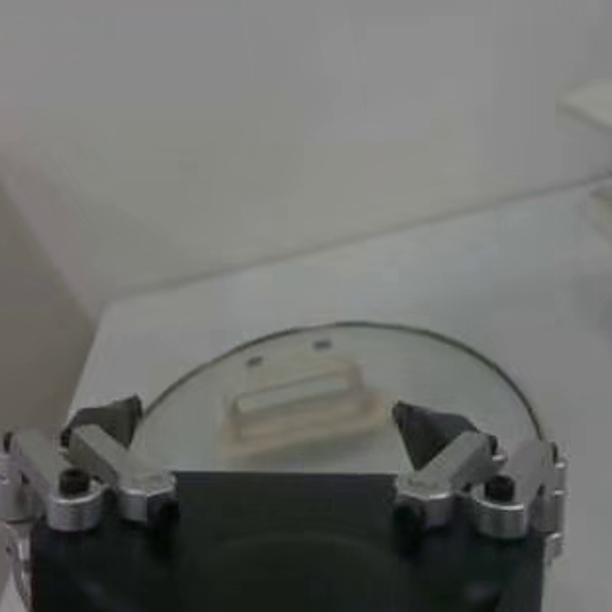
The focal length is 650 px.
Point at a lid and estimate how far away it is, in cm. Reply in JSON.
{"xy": [283, 407], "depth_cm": 38.7}
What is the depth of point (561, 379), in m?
0.41
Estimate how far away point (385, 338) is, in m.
0.49
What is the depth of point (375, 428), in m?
0.38
